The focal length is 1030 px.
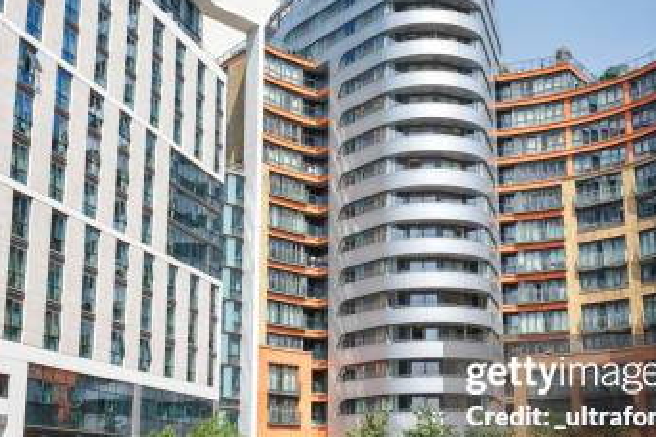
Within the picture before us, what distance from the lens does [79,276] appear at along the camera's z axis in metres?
65.9

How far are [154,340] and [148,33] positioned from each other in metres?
22.8

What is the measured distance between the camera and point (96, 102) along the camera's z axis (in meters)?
70.1

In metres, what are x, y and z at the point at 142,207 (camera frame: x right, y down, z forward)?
(-13.45, -0.75, 75.16)

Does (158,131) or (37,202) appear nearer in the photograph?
(37,202)

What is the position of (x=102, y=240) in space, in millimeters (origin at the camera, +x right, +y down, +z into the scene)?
(-15065, 1489, 69077)

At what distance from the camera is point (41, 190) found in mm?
62597

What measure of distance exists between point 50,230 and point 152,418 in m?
17.1

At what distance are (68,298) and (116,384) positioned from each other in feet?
25.6

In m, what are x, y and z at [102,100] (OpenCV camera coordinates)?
(-15.32, -8.00, 70.66)

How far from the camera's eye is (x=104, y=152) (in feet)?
231

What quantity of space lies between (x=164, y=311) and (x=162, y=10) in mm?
23404

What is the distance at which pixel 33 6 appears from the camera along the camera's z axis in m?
63.8

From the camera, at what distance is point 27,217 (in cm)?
6128

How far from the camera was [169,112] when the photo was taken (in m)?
80.4

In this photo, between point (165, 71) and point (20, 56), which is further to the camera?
point (165, 71)

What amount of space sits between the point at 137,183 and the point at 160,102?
7.86 meters

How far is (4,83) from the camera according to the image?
197ft

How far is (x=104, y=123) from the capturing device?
232ft

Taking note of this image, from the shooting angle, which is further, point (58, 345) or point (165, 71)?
point (165, 71)

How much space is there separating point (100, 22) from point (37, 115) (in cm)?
1122
